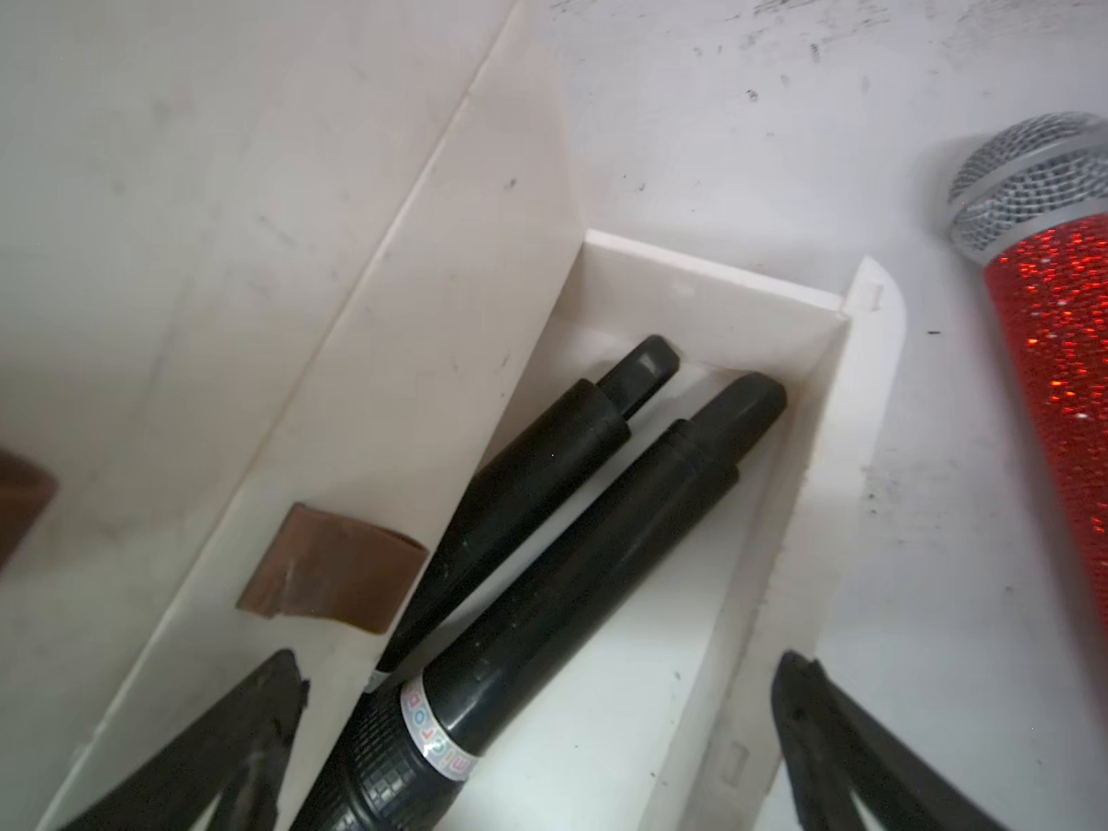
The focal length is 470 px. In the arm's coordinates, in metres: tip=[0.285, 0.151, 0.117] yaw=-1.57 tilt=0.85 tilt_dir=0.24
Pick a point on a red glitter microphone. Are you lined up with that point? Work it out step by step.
Red glitter microphone: at (1045, 226)
Spot straight below the gripper: (591, 645)
Error right in the image ≈ 0.165 m
Error up in the image ≈ 0.129 m
Image right, in the arm's axes = (cos(yaw), sin(yaw)) = (cos(-1.57), sin(-1.57)) = (0.001, -1.000)
Image up, in the arm's axes = (-sin(yaw), cos(yaw)) = (1.000, 0.001)
Move = error right × image right + error up × image up = 0.165 × (0.001, -1.000) + 0.129 × (1.000, 0.001) = (0.129, -0.165) m
Target = tip + move = (0.285, 0.151) + (0.129, -0.165) = (0.414, -0.014) m
Length of the move = √(0.129² + (-0.165)²) = 0.209 m
Lined up (within 0.02 m)? 0.209 ≥ 0.02, so no
